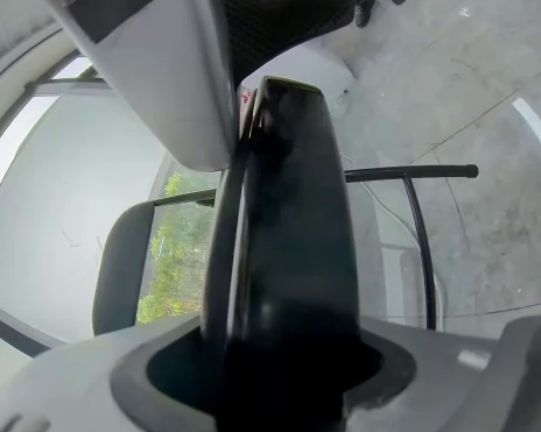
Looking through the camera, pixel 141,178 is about 31.0 inches away.
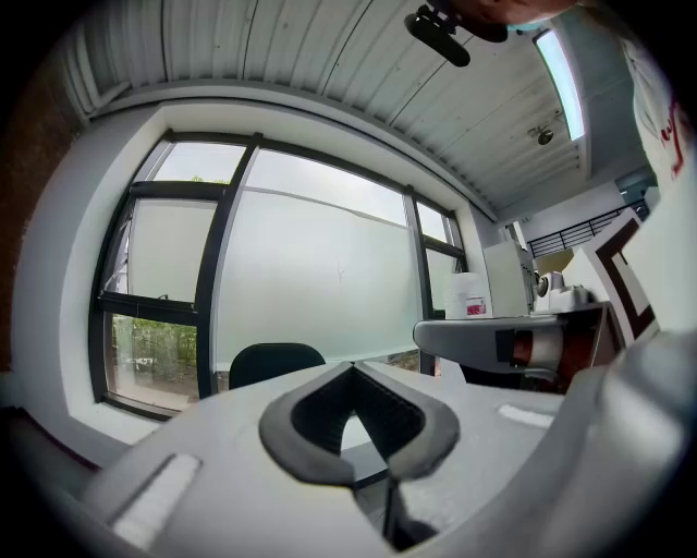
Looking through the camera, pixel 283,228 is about 41.1 inches away.
